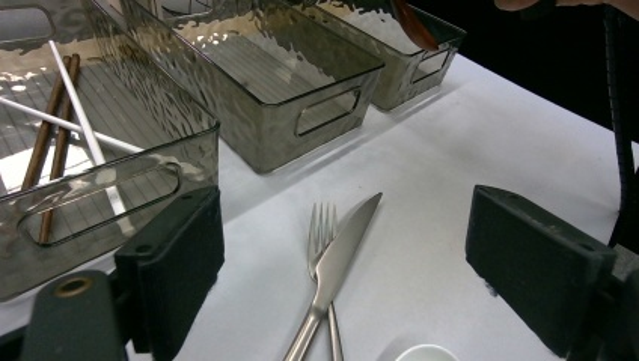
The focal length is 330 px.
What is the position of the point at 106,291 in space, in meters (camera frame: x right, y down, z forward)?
(-0.040, 0.021, 0.060)

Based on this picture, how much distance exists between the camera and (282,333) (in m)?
0.209

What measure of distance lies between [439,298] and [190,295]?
21.7 centimetres

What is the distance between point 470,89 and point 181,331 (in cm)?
52.5

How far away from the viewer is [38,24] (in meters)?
0.320

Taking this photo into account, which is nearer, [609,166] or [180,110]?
[180,110]

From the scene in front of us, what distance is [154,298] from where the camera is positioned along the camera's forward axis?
65 millimetres

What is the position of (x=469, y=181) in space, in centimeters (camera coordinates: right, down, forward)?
(16.0, 0.0, 34.7)

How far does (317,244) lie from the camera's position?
0.827ft

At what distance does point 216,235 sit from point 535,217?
0.081 meters

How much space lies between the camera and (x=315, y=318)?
0.212 m

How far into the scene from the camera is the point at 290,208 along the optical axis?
0.914ft

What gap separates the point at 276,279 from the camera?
0.765ft

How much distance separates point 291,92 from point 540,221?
352 millimetres

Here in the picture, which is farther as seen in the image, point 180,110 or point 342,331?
point 180,110

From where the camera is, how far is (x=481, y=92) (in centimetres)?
49.4

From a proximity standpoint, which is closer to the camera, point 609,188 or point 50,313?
point 50,313
